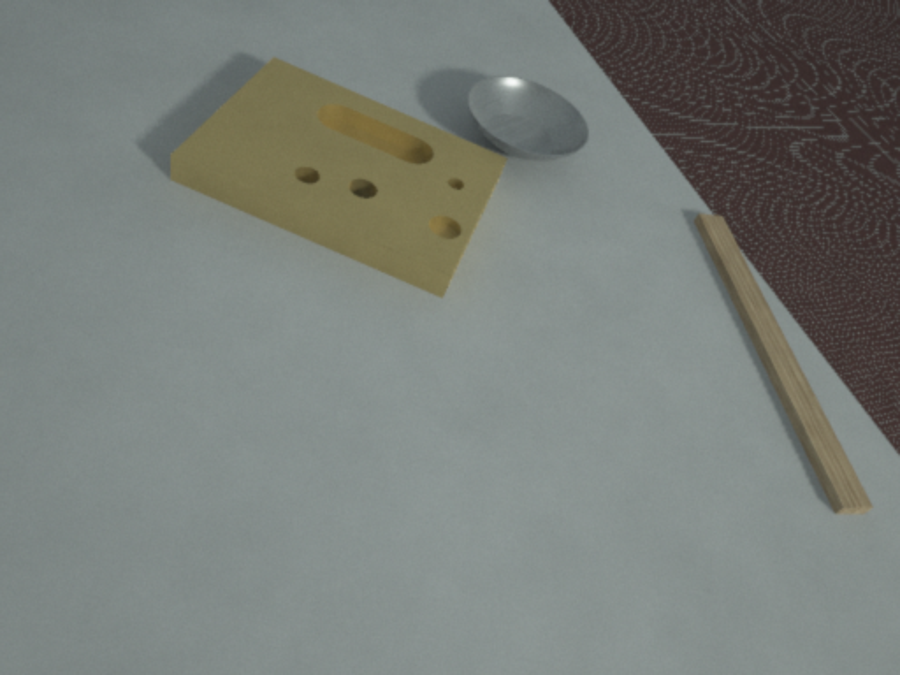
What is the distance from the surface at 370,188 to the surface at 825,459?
Roughly 29.1 centimetres

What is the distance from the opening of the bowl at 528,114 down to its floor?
Roughly 1.8 centimetres

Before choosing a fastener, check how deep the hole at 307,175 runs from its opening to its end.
Roughly 1.0 centimetres

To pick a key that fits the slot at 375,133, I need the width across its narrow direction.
Roughly 2.7 centimetres

